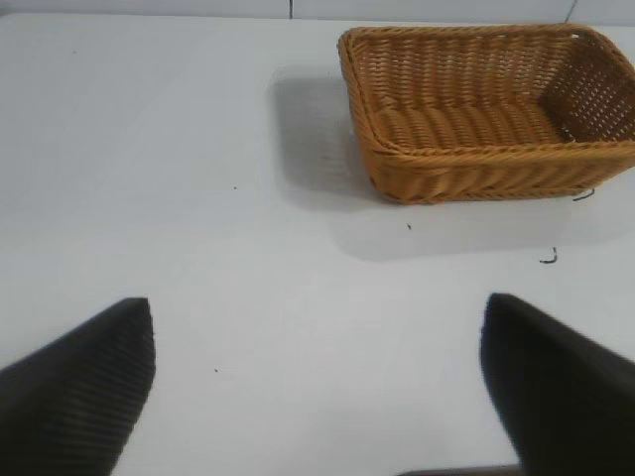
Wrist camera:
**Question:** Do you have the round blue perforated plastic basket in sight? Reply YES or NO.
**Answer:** NO

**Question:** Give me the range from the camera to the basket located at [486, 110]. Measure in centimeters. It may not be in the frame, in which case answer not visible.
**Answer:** 55.7 cm

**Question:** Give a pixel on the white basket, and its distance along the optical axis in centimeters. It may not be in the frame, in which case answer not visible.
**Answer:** not visible

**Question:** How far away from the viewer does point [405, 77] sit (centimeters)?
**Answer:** 53.9 cm

